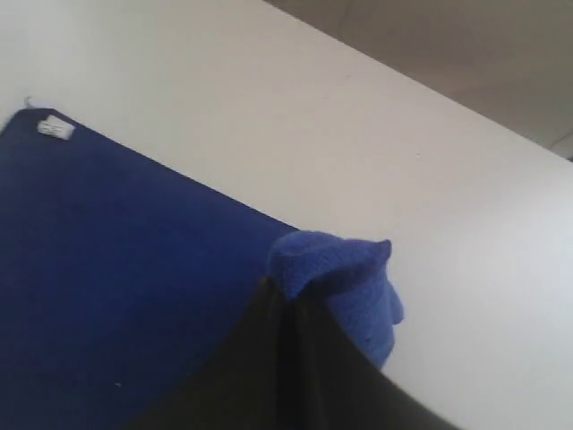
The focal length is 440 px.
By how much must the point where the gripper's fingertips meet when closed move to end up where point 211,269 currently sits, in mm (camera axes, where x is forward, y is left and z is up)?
(281, 67, -34)

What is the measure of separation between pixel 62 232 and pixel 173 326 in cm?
12.9

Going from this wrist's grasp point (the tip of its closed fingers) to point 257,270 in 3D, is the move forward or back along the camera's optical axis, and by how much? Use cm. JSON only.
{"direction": "forward", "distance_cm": 28.8}

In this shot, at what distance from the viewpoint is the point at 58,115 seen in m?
0.427

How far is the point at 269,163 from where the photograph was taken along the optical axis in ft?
1.494

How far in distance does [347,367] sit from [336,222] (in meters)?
0.375

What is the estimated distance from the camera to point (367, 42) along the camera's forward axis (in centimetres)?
53.0

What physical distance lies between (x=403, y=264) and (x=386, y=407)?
1.315ft

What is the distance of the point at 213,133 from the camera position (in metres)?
0.454

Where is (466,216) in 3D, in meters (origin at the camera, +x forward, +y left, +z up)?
(0.482, -0.197, -0.021)

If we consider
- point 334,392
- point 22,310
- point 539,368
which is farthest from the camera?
point 539,368

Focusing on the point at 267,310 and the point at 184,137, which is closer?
the point at 267,310

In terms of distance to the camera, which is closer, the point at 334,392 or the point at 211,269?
the point at 334,392

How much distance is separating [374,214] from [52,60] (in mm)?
361

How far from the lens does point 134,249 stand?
398 millimetres

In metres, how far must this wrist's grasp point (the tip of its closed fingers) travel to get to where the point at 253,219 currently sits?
0.309

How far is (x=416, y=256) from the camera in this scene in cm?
45.5

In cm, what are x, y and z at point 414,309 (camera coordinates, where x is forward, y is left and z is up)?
(43.6, -12.7, -11.1)

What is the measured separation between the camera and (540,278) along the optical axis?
475 mm

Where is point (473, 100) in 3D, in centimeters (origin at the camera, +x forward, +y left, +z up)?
(53.7, -22.6, 11.6)

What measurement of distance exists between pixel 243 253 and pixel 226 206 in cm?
5.0

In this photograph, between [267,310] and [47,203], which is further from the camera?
[47,203]

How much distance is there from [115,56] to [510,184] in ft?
1.490

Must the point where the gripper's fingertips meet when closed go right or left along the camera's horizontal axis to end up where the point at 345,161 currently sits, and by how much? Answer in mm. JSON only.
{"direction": "right", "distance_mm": 64}

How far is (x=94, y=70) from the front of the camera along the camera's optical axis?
0.451m

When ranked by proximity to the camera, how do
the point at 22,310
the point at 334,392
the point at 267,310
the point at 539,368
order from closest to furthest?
the point at 334,392 < the point at 267,310 < the point at 22,310 < the point at 539,368

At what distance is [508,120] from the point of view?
21.06 inches
